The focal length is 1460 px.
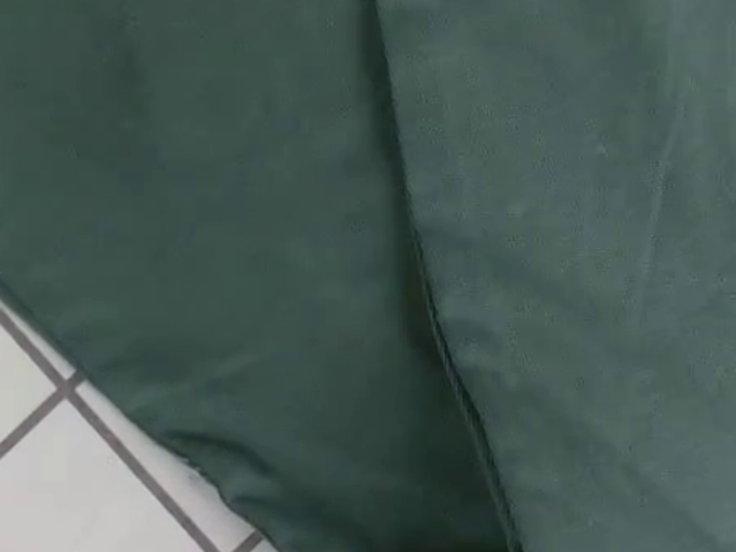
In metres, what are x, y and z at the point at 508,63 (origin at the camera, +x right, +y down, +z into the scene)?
(0.028, -0.042, 0.294)

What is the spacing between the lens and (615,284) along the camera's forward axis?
29.0 cm

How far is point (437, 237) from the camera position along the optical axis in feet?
0.958

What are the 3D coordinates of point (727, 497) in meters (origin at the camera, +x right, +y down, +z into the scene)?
(0.069, 0.043, 0.286)

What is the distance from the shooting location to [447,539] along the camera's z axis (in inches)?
11.29

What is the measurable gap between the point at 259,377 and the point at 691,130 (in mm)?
97

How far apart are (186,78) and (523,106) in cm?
6.8

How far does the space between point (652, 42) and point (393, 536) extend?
10.9 cm

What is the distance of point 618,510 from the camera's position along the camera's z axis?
0.284m

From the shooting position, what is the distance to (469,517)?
28.7 cm

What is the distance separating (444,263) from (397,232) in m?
0.012

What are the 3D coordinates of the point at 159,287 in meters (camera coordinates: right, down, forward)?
(-0.042, 0.002, 0.295)

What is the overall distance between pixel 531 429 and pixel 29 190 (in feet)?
0.369

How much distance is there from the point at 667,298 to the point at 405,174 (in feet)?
0.186

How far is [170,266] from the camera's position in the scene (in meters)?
0.296

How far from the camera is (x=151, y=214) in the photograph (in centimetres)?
29.7

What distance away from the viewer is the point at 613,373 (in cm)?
28.8

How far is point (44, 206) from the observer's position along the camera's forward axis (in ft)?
0.978
